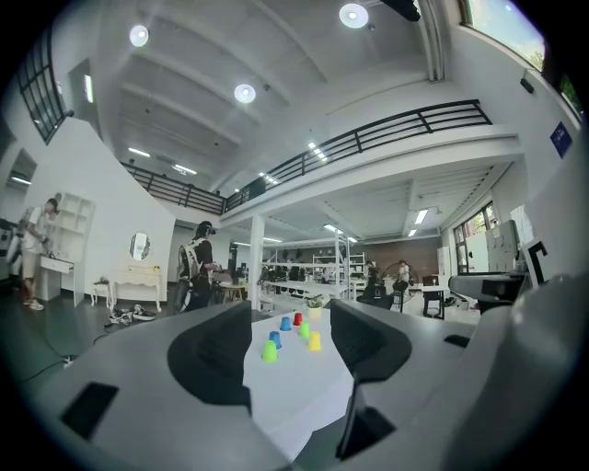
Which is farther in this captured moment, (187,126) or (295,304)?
(187,126)

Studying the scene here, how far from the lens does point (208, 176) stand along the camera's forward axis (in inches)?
294.63

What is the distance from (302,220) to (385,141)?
336.7 cm

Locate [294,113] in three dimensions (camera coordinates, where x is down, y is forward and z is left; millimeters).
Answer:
(-3849, 3766, -115)

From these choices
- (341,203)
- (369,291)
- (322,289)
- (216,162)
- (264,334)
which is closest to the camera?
(264,334)

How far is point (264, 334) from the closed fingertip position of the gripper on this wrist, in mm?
857

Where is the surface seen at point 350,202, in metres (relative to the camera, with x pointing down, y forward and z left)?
(-0.727, 3.359, -1.489)

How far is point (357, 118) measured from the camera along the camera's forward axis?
264.8cm

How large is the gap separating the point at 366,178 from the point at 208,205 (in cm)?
550.3

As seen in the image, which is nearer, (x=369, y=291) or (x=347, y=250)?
(x=369, y=291)

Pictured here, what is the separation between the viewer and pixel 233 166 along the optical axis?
19.752 ft

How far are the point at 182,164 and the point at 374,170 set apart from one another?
8.976m

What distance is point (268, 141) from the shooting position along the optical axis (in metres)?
4.538

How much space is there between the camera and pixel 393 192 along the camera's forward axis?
2.659m

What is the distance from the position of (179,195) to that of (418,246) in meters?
10.177

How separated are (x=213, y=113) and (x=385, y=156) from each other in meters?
5.966

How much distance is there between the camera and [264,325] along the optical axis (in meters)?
0.857

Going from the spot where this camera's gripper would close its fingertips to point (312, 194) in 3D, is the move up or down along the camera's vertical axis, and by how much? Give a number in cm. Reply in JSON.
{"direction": "up", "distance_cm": 75.0}

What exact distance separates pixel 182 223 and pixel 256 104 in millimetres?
5192

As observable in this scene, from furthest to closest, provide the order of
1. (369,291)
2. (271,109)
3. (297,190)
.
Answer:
(271,109), (297,190), (369,291)

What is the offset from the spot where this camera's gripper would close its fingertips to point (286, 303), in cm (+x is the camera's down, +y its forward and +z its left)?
(151.6, 274.3, 11.3)

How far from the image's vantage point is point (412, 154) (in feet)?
4.960

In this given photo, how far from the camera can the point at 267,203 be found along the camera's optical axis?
3.424 meters

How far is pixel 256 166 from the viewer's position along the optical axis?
605.4cm

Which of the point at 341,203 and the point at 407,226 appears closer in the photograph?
the point at 341,203

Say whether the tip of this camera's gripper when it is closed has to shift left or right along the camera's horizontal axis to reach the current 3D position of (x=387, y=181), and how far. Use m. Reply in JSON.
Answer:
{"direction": "right", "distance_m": 1.507}

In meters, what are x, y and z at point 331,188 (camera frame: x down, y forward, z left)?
(-0.757, 2.330, -0.702)
